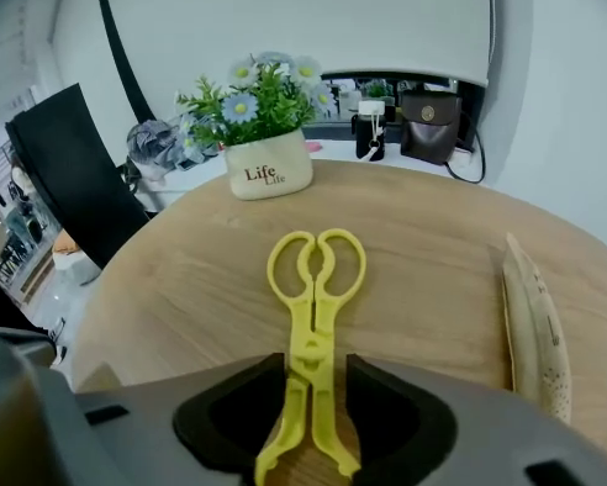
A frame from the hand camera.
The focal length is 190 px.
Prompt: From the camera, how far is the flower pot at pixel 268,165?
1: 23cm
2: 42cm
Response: 1

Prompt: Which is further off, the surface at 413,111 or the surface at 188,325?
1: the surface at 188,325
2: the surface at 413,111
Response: 2

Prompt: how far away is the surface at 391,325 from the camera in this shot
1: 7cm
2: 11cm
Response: 2

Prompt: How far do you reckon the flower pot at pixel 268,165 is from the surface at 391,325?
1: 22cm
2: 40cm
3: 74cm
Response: 1

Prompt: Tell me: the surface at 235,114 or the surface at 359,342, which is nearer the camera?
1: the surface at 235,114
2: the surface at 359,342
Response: 2

